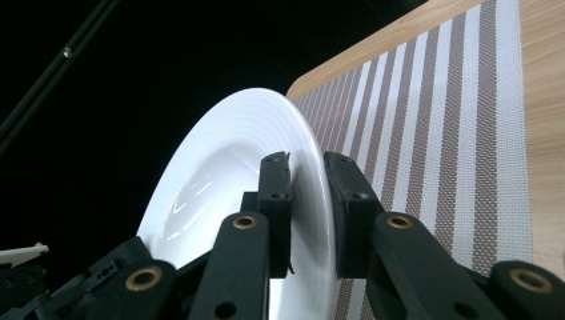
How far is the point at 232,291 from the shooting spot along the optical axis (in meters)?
0.047

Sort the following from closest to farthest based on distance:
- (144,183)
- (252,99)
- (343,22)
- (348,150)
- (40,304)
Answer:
(252,99) → (40,304) → (348,150) → (144,183) → (343,22)

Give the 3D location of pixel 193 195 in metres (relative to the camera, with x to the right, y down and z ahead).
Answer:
(-0.065, 0.026, 0.213)

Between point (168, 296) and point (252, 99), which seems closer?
point (168, 296)

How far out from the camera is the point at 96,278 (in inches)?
7.91

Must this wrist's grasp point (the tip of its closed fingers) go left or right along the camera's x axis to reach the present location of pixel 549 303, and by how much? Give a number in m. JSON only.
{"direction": "right", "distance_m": 0.037}

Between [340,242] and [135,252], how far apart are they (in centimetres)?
18.2

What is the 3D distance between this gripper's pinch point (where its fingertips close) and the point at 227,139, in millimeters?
88

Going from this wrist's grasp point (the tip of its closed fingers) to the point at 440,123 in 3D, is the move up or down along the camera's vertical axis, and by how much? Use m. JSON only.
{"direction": "up", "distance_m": 0.035}

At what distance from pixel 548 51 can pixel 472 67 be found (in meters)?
0.045

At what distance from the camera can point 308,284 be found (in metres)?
0.080

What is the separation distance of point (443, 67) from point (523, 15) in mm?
59

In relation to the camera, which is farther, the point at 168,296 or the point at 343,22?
the point at 343,22

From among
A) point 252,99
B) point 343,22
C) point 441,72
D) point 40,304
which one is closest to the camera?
point 252,99

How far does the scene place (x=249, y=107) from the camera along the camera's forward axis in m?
0.166

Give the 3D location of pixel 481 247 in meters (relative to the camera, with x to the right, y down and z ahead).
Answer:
(0.112, 0.049, 0.161)

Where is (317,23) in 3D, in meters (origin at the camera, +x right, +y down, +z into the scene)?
(0.155, -0.590, 1.250)

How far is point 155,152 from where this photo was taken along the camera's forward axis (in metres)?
0.973

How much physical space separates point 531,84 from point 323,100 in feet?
0.745

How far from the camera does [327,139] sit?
1.088 ft

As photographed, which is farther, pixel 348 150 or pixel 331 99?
pixel 331 99

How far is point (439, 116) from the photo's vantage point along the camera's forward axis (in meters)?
0.225

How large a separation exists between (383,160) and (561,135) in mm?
114

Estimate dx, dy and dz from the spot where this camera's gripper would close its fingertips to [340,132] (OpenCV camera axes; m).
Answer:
(0.055, -0.036, 0.205)

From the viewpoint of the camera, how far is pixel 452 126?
21.2 cm

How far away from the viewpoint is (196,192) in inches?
8.35

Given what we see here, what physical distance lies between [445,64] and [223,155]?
20.2 centimetres
